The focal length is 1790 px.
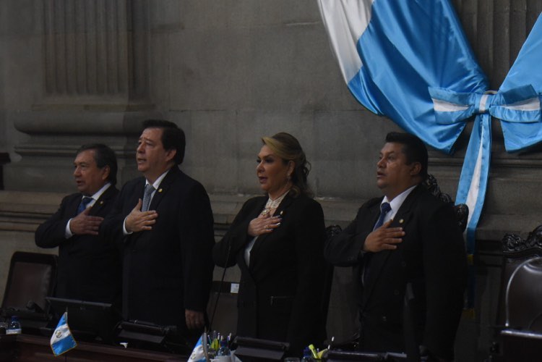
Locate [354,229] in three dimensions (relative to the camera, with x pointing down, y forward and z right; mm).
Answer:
(244, 8934, 417)

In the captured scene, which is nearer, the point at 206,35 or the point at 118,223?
the point at 118,223

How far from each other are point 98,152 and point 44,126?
3.11 metres

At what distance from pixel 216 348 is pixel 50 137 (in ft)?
21.3

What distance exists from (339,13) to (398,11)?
61cm

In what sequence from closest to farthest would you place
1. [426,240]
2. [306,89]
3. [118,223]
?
[426,240] < [118,223] < [306,89]

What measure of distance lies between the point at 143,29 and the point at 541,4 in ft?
12.8

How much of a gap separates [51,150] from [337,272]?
11.0ft

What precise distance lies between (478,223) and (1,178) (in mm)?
5189

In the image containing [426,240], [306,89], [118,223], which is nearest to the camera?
[426,240]

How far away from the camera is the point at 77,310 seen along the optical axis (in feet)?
28.5

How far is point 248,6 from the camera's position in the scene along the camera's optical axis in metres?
12.4

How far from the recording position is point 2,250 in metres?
13.6

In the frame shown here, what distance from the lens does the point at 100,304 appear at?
8.52 meters

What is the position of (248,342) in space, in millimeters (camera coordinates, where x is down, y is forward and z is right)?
(689, 7664, -94)

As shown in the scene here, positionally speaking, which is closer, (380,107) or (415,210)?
(415,210)

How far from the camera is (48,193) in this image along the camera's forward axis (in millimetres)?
13567

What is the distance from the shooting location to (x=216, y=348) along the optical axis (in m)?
7.61

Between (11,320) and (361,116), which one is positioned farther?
(361,116)

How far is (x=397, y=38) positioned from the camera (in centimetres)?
1093

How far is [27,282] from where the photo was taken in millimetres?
11091

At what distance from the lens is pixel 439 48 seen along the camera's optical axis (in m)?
10.7

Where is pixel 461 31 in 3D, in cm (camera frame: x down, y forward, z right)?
(-88, 1053, 112)
